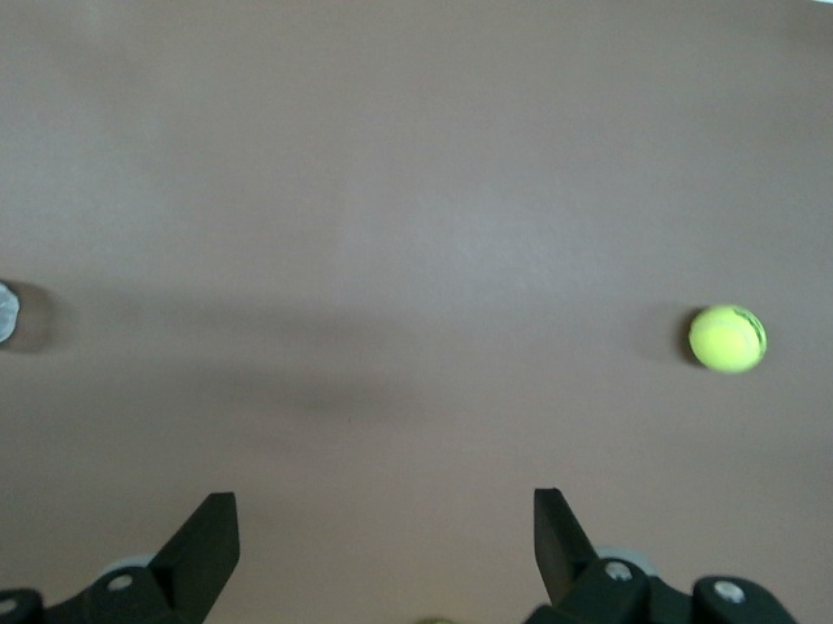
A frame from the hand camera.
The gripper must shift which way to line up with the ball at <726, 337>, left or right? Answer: right
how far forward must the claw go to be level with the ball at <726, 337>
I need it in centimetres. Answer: about 32.2 cm
